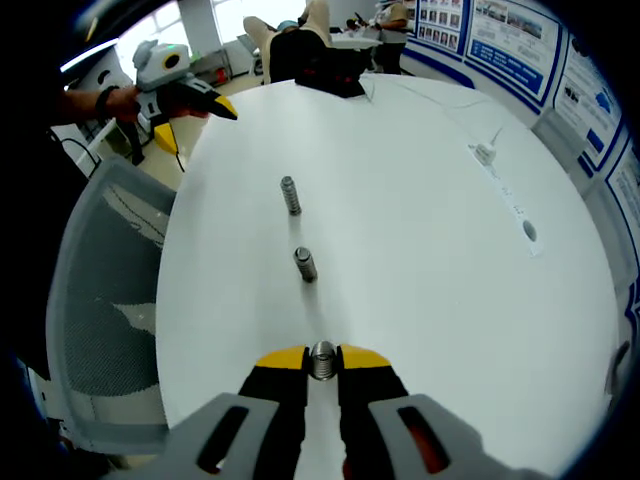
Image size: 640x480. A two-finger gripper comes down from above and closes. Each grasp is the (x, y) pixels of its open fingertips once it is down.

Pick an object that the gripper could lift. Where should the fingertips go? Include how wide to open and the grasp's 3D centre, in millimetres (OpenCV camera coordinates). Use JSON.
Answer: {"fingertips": [[299, 289], [312, 247]], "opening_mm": 45, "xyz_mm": [-17, 19, 199]}

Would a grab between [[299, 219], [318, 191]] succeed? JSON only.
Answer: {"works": false, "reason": "misses"}

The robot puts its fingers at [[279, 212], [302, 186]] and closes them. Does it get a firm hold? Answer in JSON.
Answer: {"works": true}

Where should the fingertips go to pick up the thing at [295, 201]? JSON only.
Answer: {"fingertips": [[276, 203], [306, 194]]}

